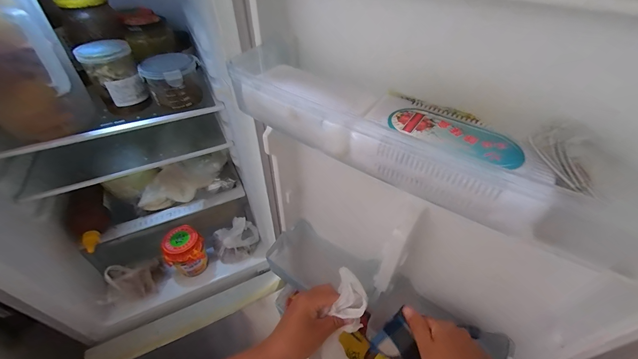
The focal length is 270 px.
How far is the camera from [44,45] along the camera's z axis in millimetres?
417

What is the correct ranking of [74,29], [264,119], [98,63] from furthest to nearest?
[74,29] > [98,63] > [264,119]

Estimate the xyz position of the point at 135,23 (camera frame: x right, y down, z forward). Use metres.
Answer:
(-0.370, -0.316, 0.553)

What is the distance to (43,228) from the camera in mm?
574

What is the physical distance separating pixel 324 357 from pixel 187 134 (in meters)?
0.552

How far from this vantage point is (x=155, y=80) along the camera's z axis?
1.672ft

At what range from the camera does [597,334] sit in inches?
9.82

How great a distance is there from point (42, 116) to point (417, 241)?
2.042 ft

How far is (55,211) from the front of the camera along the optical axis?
59.8cm

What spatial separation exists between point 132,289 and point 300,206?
479 mm

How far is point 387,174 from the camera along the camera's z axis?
0.206 metres

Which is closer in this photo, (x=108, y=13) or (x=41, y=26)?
(x=41, y=26)

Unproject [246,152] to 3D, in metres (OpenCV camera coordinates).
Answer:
(-0.177, -0.065, 0.666)

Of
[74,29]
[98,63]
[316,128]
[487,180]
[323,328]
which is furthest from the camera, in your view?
[74,29]

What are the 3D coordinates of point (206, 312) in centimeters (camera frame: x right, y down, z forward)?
(-30.5, 36.1, 74.3)

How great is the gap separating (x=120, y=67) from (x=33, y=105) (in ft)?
0.502

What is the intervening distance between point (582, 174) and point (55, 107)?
0.673 metres

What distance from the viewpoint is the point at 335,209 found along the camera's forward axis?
49.4 cm

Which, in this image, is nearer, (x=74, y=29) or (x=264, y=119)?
(x=264, y=119)

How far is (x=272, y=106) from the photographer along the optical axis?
236 mm

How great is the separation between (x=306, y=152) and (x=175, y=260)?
479 mm

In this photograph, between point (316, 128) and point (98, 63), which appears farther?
point (98, 63)

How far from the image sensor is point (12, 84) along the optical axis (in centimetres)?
40.9
